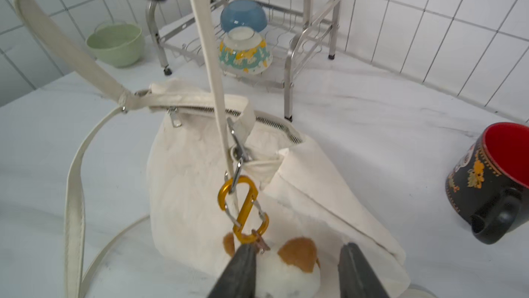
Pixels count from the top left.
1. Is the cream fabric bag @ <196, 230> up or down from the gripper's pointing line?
Down.
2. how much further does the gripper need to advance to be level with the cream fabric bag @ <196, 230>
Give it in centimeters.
10.8cm.
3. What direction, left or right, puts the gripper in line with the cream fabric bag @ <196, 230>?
Left.
